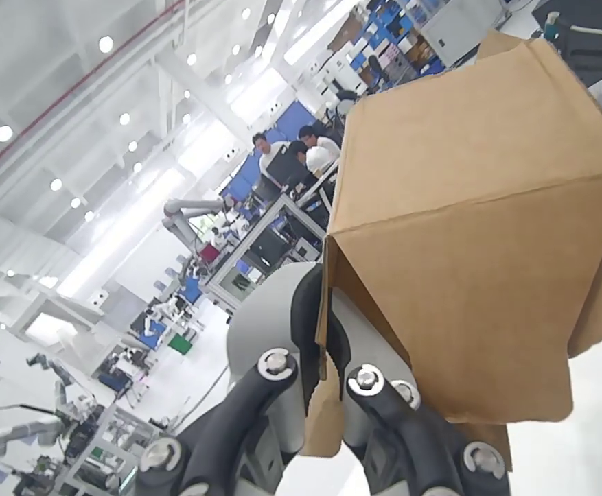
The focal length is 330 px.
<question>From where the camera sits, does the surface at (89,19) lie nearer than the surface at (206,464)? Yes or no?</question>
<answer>no</answer>
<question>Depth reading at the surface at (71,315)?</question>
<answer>6.22 m</answer>
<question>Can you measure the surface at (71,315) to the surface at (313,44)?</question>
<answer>7.14 m</answer>
